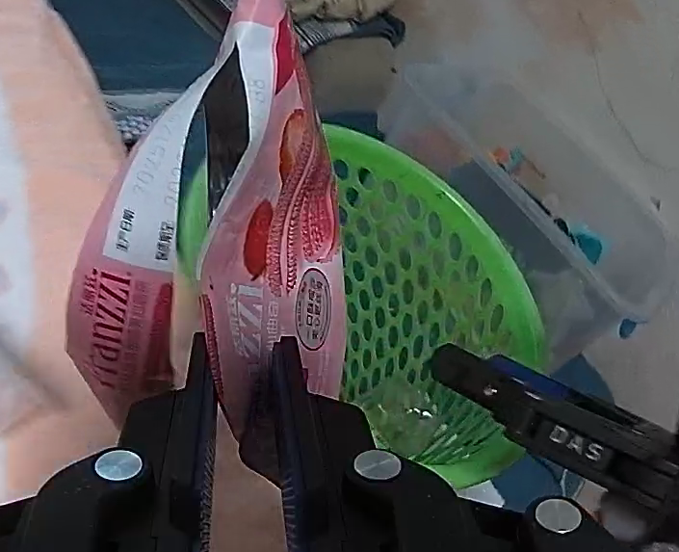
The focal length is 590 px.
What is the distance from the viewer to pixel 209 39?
110.2 cm

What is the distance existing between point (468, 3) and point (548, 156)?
0.31 metres

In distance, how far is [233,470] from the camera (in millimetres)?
244

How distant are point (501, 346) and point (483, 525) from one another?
367 mm

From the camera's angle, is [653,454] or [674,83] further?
[674,83]

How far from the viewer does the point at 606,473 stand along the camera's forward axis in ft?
0.67

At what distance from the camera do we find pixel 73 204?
0.29m

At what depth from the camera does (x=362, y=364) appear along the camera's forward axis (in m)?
0.55

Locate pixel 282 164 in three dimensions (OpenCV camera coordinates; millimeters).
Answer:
(-12, -24, 124)

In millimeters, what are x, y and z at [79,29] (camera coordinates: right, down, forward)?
(-473, -453, 952)

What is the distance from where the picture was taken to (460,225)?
467 mm

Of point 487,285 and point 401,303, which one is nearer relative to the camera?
point 487,285

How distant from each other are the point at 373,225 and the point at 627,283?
23.01 inches

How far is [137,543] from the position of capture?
67 millimetres

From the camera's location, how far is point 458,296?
0.47 m

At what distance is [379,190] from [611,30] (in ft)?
2.02

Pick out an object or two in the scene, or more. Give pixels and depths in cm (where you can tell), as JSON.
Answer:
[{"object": "pink snack bag", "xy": [240, 215]}, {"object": "green basket", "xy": [442, 263], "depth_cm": 48.2}]

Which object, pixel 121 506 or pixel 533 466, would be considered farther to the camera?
pixel 533 466
